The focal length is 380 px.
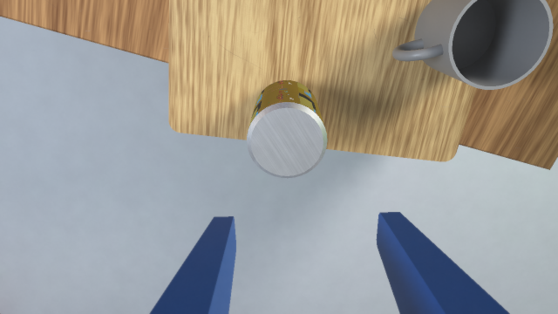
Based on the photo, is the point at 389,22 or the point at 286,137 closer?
the point at 286,137

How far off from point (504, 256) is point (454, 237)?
20.9cm

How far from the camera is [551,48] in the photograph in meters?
0.42

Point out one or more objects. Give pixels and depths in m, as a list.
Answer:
- can [286, 130]: 0.340 m
- mug [481, 40]: 0.410 m

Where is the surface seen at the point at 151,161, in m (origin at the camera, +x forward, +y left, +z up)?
(1.249, 0.420, -0.016)

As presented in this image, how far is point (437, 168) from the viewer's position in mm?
1245

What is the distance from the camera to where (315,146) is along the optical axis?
1.135ft

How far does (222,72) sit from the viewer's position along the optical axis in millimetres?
431

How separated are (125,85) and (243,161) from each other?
429 mm

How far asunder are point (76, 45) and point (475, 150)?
126.7 cm

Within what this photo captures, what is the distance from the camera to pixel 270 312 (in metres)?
1.49

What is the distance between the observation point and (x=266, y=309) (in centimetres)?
148.0

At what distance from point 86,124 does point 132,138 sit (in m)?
0.15

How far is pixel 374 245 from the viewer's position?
4.469 feet

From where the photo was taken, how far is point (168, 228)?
4.417ft

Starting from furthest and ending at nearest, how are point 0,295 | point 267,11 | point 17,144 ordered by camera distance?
point 0,295
point 17,144
point 267,11

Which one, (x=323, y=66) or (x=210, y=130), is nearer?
(x=323, y=66)

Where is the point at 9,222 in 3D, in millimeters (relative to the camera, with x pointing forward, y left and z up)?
(1345, 956, -233)
